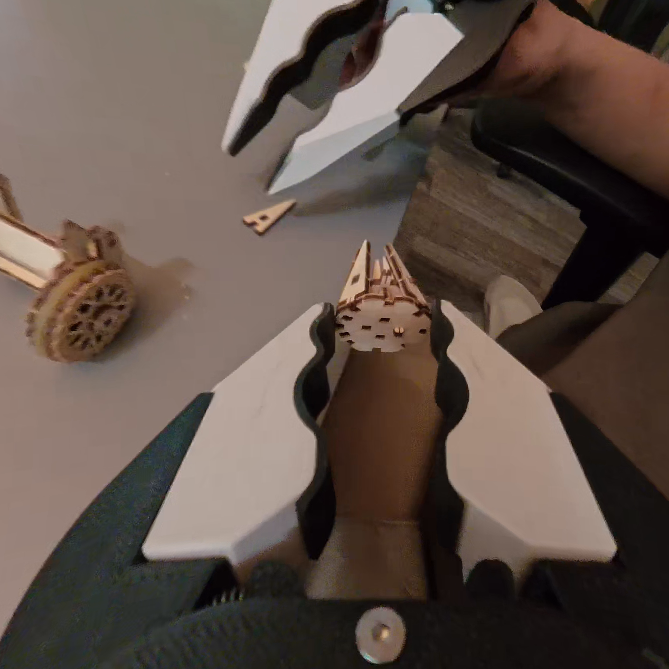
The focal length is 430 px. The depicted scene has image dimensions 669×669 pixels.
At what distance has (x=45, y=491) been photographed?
0.434 ft

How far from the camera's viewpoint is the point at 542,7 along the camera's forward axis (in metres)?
0.221

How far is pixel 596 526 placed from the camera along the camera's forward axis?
61 millimetres

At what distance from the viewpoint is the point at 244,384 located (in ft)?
0.322

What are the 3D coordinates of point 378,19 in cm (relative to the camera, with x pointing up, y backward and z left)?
(15.2, -20.9, -2.3)

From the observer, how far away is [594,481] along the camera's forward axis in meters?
0.068

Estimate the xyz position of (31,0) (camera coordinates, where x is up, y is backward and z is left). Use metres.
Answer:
(0.177, -0.255, 0.158)

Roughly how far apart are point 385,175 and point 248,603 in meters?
0.258

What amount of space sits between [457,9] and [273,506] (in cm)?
19.7

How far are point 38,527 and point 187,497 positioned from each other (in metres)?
0.082

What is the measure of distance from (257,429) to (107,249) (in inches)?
3.90

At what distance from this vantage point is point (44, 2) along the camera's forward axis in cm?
25.7

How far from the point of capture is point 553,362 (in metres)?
0.229

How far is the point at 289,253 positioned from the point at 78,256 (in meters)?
0.091

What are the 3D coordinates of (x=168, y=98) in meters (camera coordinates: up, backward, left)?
(0.126, -0.246, 0.087)

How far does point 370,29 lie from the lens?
8.46 inches

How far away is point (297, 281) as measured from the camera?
202 millimetres
